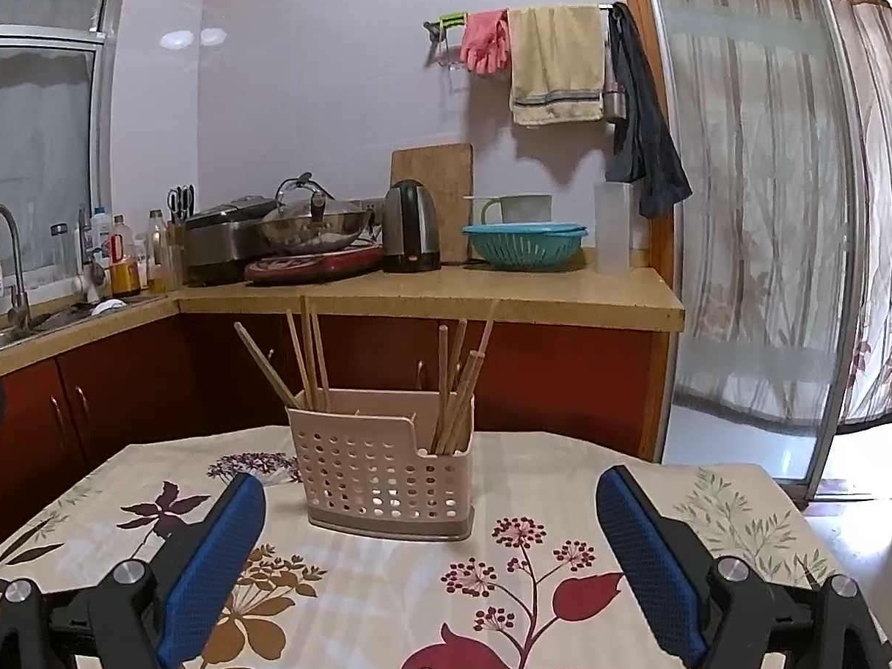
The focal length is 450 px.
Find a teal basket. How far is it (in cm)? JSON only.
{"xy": [524, 242], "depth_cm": 97.2}
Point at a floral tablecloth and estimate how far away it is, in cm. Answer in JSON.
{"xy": [425, 638], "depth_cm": 32.4}
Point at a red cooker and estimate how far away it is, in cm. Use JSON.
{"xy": [317, 265], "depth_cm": 100.7}
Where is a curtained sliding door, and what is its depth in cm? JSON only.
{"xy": [791, 190], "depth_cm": 101.1}
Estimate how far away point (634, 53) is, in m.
0.87
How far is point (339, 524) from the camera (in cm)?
47.3
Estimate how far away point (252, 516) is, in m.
0.11
